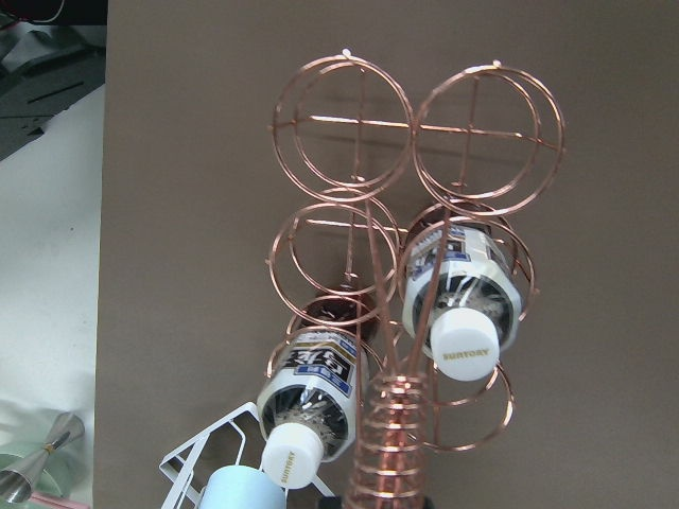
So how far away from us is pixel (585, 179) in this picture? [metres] 0.426 metres.
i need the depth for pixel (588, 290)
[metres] 0.453 metres.
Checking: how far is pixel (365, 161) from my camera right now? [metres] 0.432 metres.
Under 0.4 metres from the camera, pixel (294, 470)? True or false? True.
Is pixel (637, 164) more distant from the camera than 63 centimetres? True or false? False.
